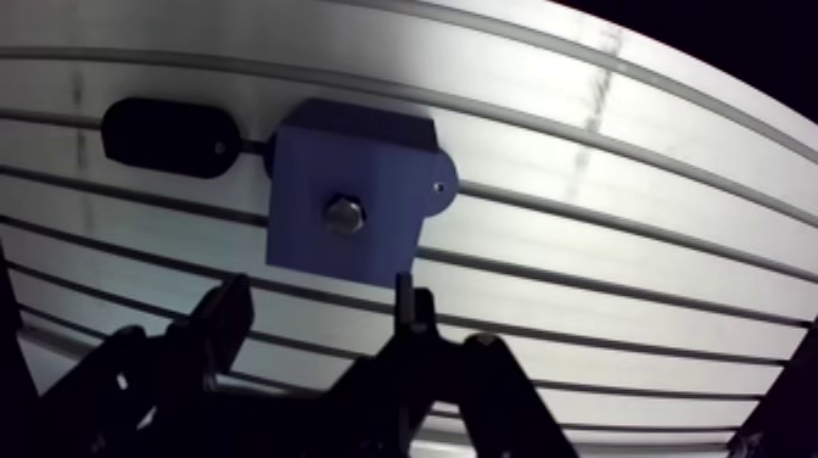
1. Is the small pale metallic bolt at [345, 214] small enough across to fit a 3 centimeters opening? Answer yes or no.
yes
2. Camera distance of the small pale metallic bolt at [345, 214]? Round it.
22 centimeters
